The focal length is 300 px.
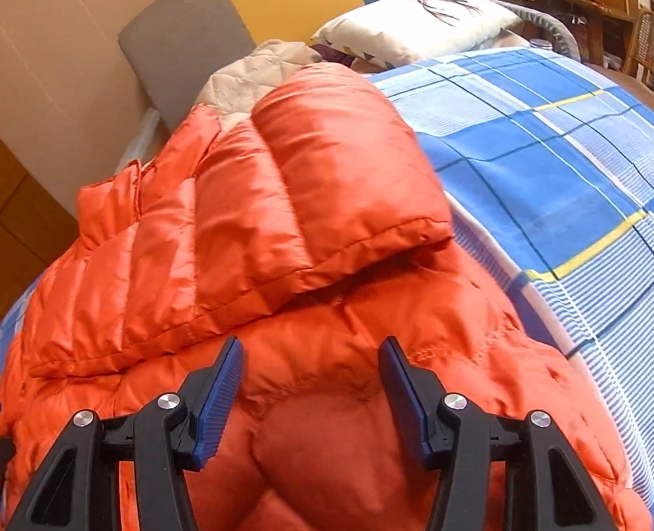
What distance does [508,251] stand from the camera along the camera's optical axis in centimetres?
14.8

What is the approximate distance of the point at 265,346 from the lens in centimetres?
13.4

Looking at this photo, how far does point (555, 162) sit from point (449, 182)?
0.11 metres

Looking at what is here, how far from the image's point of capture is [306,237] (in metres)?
0.13

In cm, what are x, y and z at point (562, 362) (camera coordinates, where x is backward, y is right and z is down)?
(-9.5, 9.9, 4.0)

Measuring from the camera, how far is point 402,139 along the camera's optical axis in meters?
0.14

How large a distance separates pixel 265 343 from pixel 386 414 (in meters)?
0.06

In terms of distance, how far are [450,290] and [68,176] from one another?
1761mm

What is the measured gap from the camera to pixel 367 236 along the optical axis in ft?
0.39

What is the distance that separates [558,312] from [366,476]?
4.58 inches

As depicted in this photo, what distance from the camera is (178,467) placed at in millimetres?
55

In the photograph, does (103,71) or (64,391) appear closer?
(64,391)

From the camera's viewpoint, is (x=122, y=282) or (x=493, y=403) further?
(x=122, y=282)

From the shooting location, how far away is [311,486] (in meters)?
0.09

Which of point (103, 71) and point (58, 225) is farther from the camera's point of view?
point (58, 225)

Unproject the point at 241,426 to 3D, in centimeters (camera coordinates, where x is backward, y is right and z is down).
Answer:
(-11.9, -3.7, 7.2)

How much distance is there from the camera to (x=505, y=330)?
11.3 cm

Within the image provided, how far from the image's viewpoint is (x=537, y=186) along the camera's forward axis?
0.18 metres

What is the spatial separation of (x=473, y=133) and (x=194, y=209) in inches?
9.51

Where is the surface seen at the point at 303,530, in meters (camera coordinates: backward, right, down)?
(-0.086, -0.008, 0.103)

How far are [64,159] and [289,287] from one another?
65.68 inches

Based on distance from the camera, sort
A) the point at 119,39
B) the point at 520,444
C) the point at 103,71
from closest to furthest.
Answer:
1. the point at 520,444
2. the point at 119,39
3. the point at 103,71

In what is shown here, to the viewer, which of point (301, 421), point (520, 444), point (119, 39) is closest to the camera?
point (520, 444)
